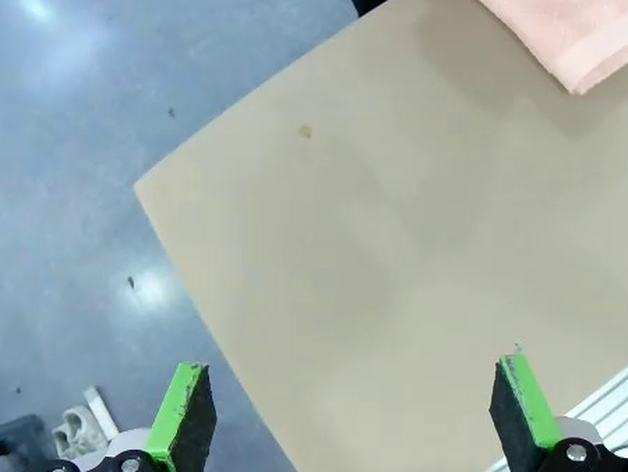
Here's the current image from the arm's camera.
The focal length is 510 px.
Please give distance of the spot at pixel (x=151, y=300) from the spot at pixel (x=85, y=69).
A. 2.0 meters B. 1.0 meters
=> B.
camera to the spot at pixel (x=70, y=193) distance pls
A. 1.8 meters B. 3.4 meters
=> A.
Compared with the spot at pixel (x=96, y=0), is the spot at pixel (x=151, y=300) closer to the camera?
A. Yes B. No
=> A.
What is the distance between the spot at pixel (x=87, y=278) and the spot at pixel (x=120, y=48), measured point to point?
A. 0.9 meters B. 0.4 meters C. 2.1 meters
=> A.
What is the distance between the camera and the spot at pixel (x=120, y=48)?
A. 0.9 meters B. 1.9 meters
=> B.
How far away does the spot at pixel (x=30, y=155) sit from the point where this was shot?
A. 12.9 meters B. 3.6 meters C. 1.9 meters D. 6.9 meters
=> C.
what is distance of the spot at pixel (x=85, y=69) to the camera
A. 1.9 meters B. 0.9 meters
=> A.
